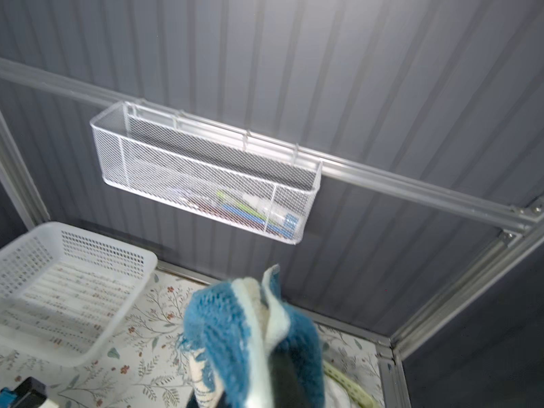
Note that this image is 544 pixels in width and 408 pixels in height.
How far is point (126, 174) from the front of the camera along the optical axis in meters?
0.401

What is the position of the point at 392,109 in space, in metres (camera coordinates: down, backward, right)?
(-0.144, -0.377, 0.196)

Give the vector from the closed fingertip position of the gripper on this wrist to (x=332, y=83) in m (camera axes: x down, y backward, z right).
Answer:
(-0.233, -0.277, 0.101)

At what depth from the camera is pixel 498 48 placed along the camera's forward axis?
312 millimetres

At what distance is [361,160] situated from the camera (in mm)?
435

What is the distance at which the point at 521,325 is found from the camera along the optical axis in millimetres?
413

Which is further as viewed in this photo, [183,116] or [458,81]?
[183,116]

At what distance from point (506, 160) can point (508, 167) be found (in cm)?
1.3

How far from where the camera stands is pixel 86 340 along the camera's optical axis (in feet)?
1.724

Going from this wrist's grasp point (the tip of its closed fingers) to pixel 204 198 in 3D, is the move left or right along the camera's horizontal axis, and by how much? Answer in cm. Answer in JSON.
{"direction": "left", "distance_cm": 12.0}

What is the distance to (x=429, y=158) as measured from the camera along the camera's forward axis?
408 millimetres

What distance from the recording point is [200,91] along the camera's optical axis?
42.2cm

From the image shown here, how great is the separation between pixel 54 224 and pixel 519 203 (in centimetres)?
106.1

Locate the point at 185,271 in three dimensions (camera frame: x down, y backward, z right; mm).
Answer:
(200, -726, -278)

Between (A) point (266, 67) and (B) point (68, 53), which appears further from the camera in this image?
(B) point (68, 53)

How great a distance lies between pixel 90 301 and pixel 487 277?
0.925 m

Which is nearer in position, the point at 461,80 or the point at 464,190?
the point at 461,80

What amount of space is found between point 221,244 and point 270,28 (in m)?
0.489

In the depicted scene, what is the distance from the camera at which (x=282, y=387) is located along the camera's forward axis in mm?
61

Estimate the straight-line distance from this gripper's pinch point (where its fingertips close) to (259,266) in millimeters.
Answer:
580

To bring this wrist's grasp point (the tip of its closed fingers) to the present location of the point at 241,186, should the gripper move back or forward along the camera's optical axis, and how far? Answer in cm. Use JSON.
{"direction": "forward", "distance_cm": 27.4}

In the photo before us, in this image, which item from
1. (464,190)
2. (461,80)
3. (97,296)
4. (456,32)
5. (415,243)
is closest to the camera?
(456,32)

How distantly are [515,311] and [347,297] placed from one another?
12.80 inches

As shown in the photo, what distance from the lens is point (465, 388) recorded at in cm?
48.0

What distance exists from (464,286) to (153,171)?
0.681 metres

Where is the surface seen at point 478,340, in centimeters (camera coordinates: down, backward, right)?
(25.6, -47.9, 41.4)

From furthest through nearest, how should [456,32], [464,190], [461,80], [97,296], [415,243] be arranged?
1. [97,296]
2. [415,243]
3. [464,190]
4. [461,80]
5. [456,32]
